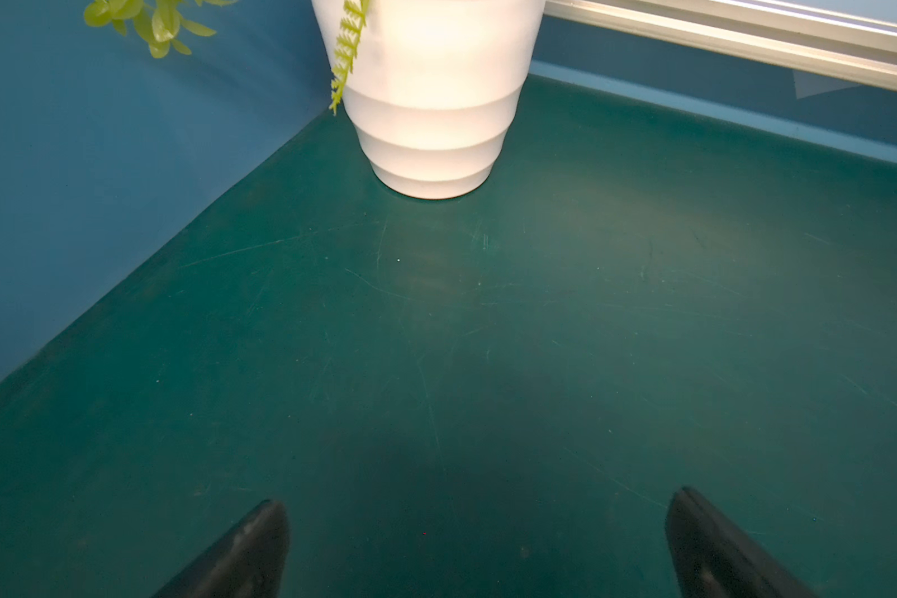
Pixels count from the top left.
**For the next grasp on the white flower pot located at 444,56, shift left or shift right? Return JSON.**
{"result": "left"}

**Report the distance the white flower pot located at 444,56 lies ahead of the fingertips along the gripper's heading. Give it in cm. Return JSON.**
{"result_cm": 13.3}

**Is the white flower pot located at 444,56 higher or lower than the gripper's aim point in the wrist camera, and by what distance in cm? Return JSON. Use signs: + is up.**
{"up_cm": 9.7}

